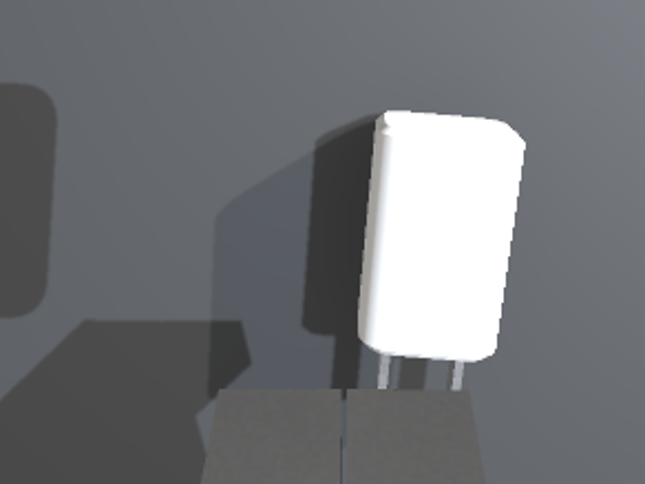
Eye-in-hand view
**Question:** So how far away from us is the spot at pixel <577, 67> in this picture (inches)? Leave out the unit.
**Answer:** 5.2

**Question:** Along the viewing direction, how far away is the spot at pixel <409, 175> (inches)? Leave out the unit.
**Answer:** 4.6

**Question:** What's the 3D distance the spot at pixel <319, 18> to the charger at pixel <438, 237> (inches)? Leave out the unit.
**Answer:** 1.7

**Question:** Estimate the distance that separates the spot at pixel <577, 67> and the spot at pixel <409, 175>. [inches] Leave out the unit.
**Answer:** 1.5

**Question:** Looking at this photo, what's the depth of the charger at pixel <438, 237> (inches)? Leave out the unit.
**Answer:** 4.7

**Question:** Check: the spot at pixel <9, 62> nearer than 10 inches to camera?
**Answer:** Yes

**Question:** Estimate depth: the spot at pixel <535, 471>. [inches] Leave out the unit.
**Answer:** 6.1

